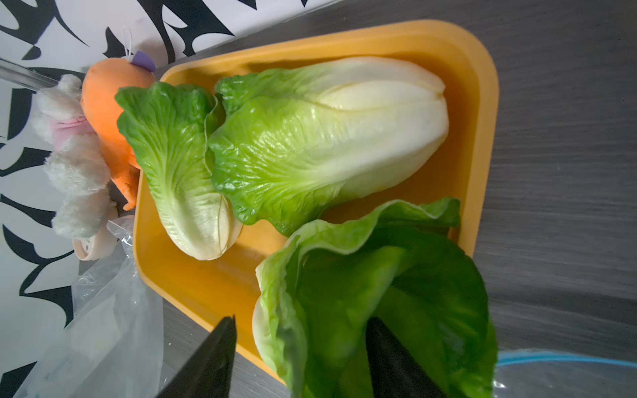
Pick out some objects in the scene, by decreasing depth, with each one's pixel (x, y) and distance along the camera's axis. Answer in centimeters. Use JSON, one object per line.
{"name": "white fluffy plush toy", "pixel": [76, 166], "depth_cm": 31.4}
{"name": "orange plush toy", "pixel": [103, 80], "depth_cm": 30.3}
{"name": "yellow plastic tray", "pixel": [207, 292], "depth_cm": 25.8}
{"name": "green napa cabbage", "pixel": [167, 127], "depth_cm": 20.5}
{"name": "green napa cabbage", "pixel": [291, 146], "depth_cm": 15.1}

